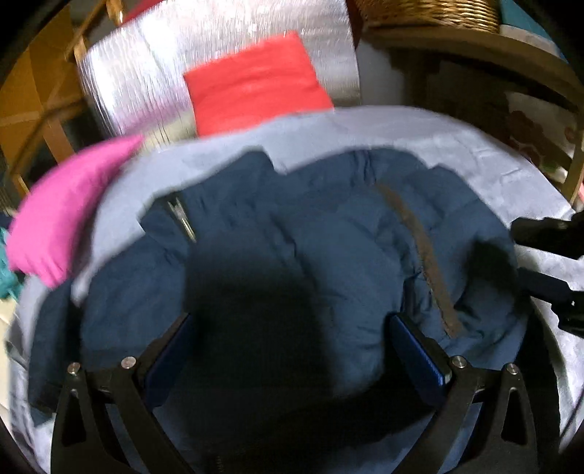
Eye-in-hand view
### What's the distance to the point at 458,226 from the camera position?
Approximately 12.5 centimetres.

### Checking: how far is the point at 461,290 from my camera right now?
It's 10.6 centimetres away.

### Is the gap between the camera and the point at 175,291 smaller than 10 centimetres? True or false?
false

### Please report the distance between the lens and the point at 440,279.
About 11.3 centimetres.

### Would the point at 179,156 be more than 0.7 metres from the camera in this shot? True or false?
false

